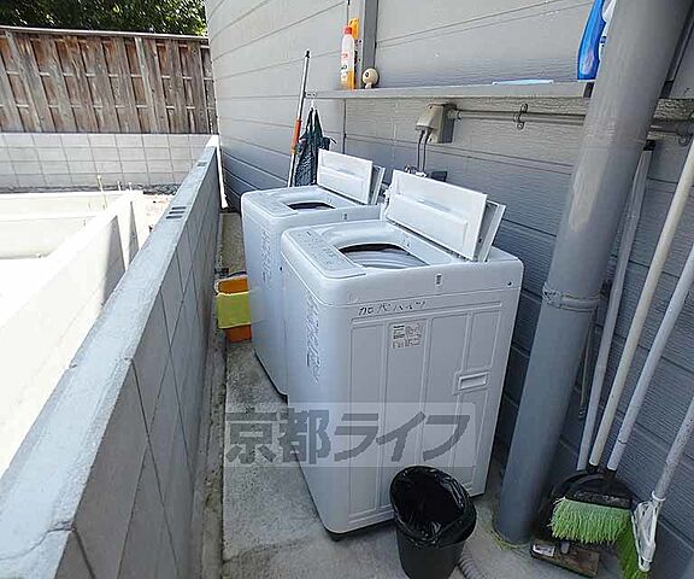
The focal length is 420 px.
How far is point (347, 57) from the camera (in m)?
1.890
